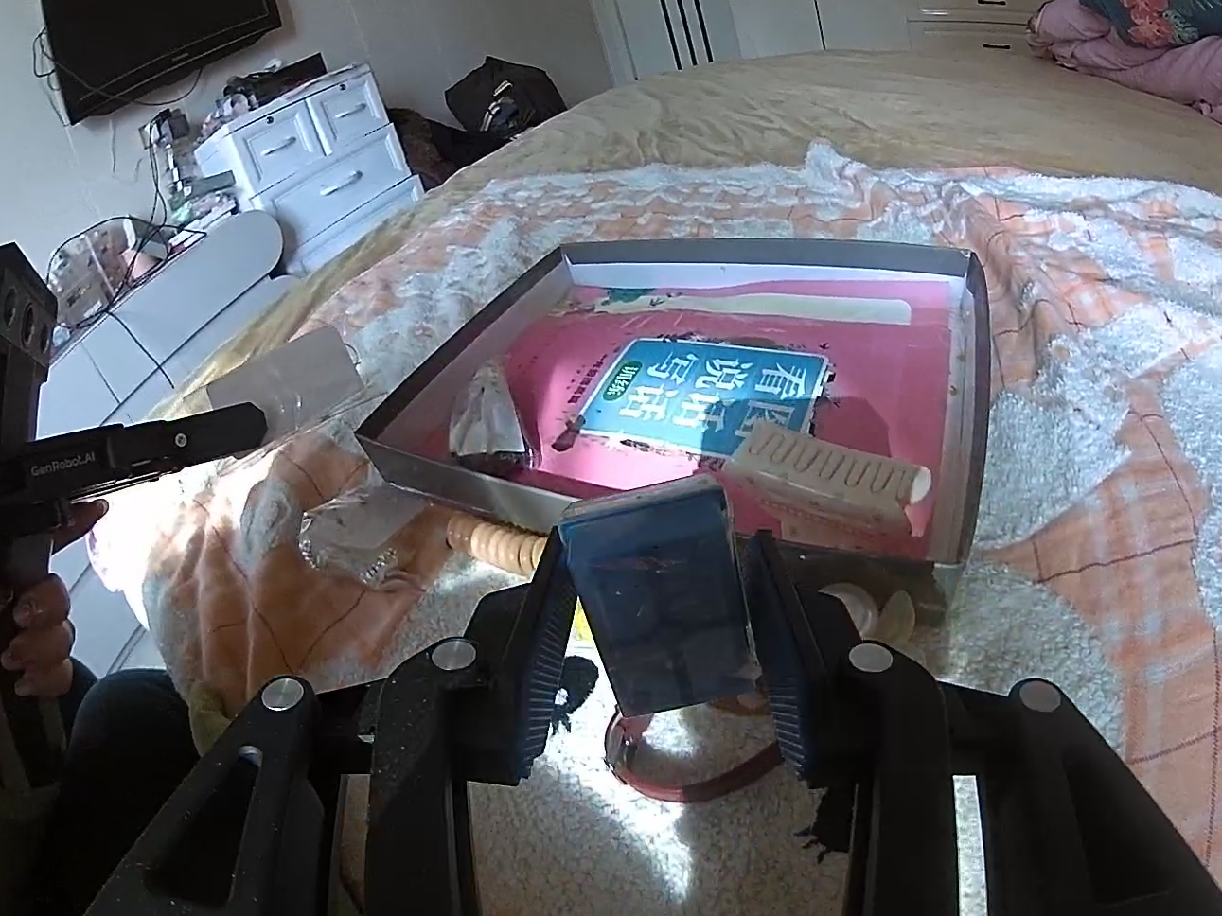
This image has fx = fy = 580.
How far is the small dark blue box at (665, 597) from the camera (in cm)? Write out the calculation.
Real size: about 2.9 cm
Opposite edges: (587, 614), (740, 581)
Apparent size = sqrt((740 - 587)^2 + (614 - 581)^2) = 157 px
Depth = focal length * real size / apparent size = 580 * 2.9 / 157 = 10.7 cm
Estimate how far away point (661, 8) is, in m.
2.860
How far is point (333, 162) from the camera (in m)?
1.380
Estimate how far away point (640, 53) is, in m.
3.124
